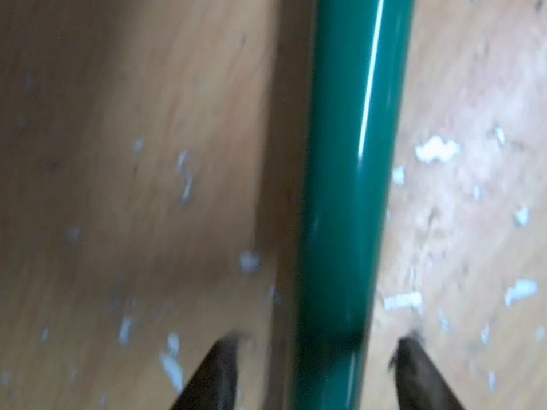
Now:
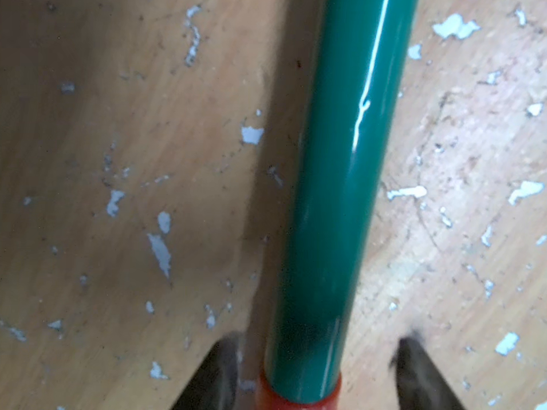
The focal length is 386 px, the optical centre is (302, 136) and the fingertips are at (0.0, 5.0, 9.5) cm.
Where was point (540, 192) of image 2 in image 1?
[535, 290]
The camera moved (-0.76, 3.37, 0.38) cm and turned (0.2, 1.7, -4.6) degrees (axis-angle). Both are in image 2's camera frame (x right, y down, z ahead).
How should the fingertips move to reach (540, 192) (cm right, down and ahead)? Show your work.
In image 1: (535, 290)
Lens distortion: small
With the camera's turn undone = (535, 290) rotated by (-0.2, -1.7, 4.6) degrees = (507, 306)
Shift in y = 306 - 192 = 114 px
Pixels from centre = 306 - 136 = 170 px
Depth = (focal length · move down - pixels from centre · move ahead) / shift = (386 · 3.37 - 170 · 0.38) / 114 = (1300.82 - 64.6) / 114 = 1236.22 / 114 = 10.8 cm
Right of the camera = (x - centre x) · depth / focal length = (540 - 302) · 10.8 / 386 = 6.7 cm
Down from the camera = (y - centre y) · depth / focal length = (192 - 136) · 10.8 / 386 = 1.6 cm
Offset = (right, down, depth) - fingertips = (6.7, 1.6, 10.8) - (0.0, 5.0, 9.5) = (6.7, -3.4, 1.3) cm
Is that point where the fingertips would close? no
